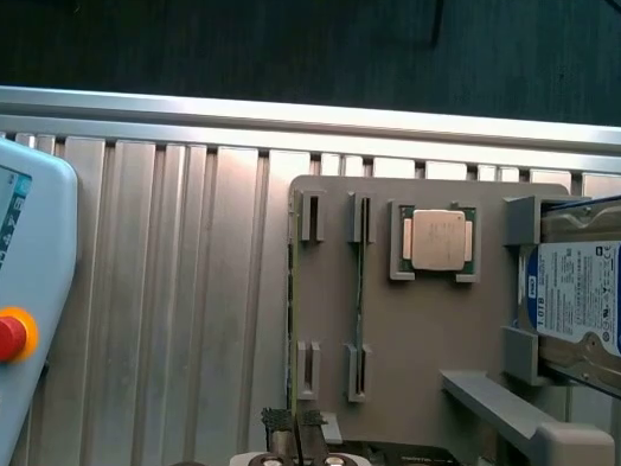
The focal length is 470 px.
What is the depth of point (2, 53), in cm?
123.7
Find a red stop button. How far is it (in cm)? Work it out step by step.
Position in the image: (0, 336)
Edges: (0, 317), (0, 361)
Apparent size = 361 - 317 = 44 px
True size: about 2.8 cm
Distance = focal length * true size / apparent size = 470 * 2.8 / 44 = 29.9 cm
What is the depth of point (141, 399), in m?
0.354
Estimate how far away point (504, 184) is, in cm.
34.9
